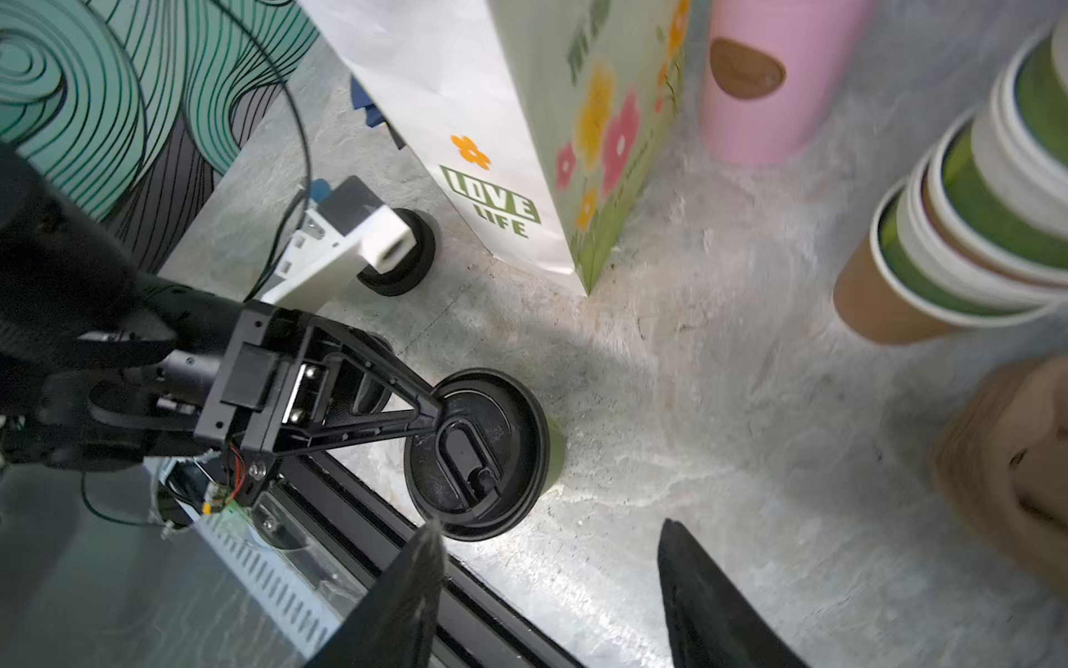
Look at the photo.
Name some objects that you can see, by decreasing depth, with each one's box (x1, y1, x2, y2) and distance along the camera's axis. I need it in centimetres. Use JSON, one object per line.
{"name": "pink cup", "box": [700, 0, 875, 166], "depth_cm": 25.4}
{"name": "black round lid", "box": [404, 370, 549, 541], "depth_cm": 19.8}

